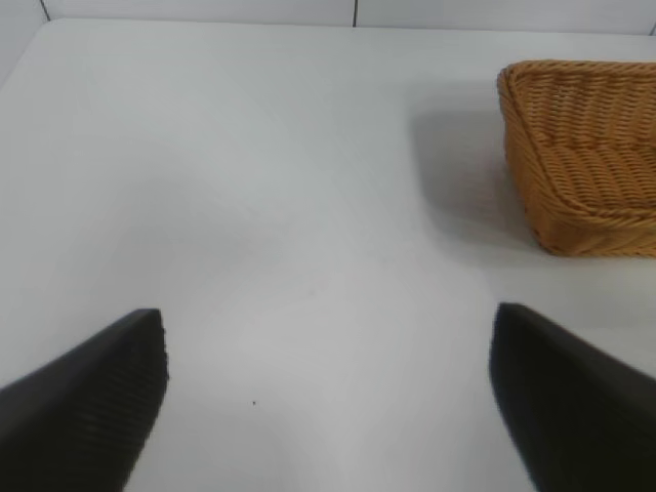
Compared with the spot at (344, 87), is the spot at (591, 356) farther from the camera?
No.
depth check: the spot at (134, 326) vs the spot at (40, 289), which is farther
Farther: the spot at (40, 289)
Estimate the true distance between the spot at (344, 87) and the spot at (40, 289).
roughly 0.375 metres
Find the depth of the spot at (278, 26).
Roughly 0.688 metres from the viewpoint.
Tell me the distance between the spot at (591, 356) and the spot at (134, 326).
About 0.086 metres, straight-line.
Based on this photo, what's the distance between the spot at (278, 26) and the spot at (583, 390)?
About 0.679 metres, straight-line.
